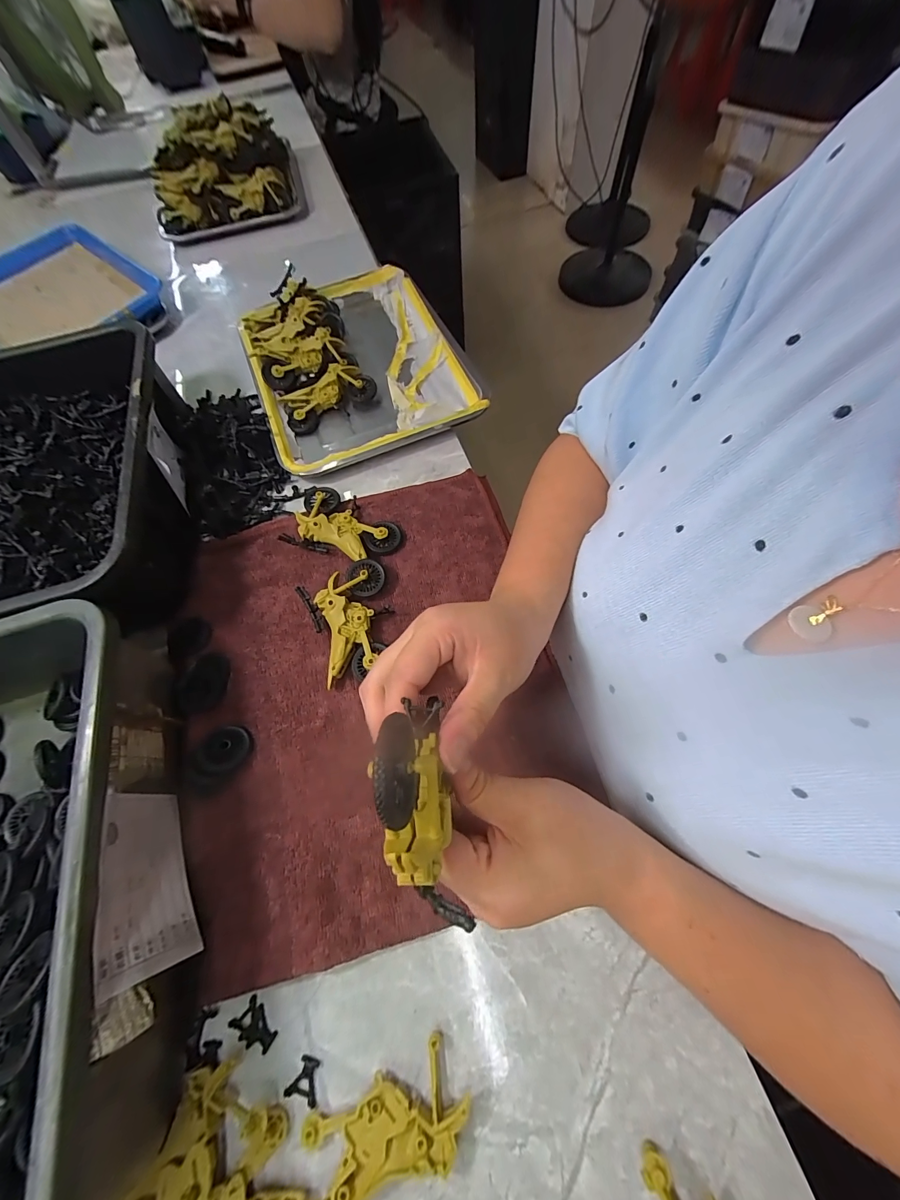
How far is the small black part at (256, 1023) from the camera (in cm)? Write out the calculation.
Edge pixels: (254, 993), (265, 1054)
Actual size ≈ 4.1 cm
Size in pixels = √((265 - 254)² + (1054 - 993)²) = 62 px
Focal length ≈ 390 px
Depth = focal length × actual size / size in pixels = 390 × 4.1 / 62 = 25.8 cm
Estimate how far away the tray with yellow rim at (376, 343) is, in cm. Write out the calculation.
Edge pixels: (277, 457), (478, 383)
Actual size ≈ 28.3 cm
Size in pixels = √((478 - 277)² + (457 - 383)²) = 214 px
Depth = focal length × actual size / size in pixels = 390 × 28.3 / 214 = 51.6 cm
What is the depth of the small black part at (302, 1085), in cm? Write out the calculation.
Edge pixels: (308, 1054), (287, 1098)
Actual size ≈ 3.0 cm
Size in pixels = √((308 - 287)² + (1098 - 1054)²) = 49 px
Depth = focal length × actual size / size in pixels = 390 × 3.0 / 49 = 23.9 cm
